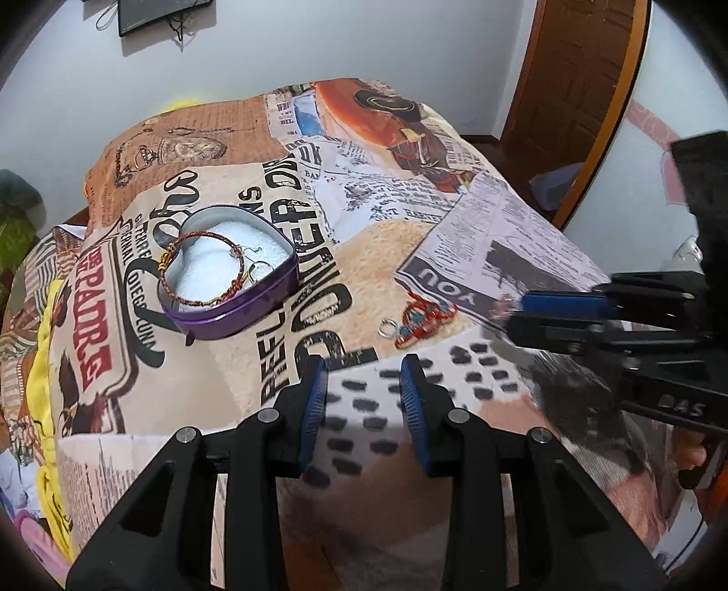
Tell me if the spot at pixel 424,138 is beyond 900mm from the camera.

No

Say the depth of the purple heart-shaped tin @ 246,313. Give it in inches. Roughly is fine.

Close to 7in.

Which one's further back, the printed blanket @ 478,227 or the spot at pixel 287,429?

The printed blanket @ 478,227 is farther.

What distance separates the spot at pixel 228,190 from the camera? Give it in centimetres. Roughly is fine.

It's about 26cm away.

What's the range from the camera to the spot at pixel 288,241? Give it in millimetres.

185mm or so.

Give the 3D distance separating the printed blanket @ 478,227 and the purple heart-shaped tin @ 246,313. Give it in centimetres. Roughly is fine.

Looks like 24cm.

